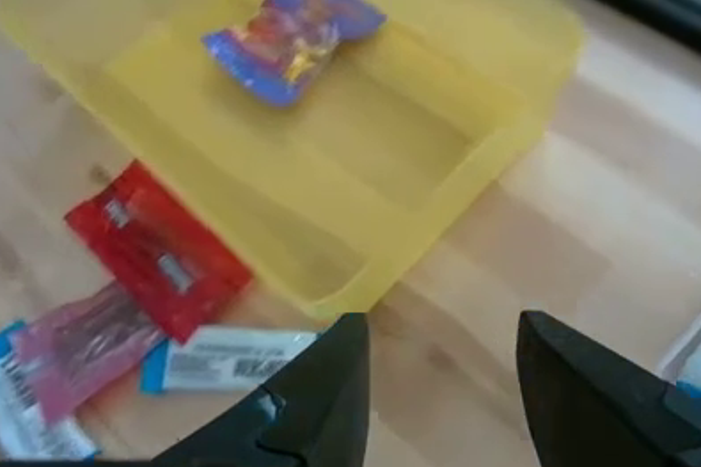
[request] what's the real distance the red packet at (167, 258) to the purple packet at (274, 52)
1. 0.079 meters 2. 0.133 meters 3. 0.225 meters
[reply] 2. 0.133 meters
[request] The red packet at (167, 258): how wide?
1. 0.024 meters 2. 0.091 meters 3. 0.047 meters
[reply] 3. 0.047 meters
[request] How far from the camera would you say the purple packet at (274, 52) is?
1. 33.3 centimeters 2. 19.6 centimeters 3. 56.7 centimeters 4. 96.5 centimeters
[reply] 1. 33.3 centimeters
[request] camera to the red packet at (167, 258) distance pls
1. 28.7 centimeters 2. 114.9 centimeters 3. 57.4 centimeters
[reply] 1. 28.7 centimeters
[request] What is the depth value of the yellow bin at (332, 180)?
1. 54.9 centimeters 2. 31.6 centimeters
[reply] 2. 31.6 centimeters
